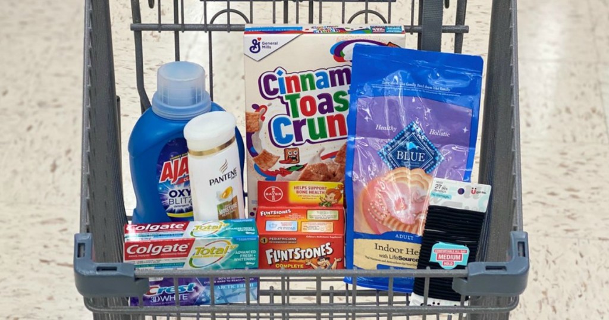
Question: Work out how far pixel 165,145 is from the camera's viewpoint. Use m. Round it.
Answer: about 1.7 meters

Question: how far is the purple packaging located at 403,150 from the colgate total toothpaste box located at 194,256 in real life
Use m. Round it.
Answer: about 0.3 meters

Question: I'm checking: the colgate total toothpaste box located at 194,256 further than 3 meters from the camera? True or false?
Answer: false

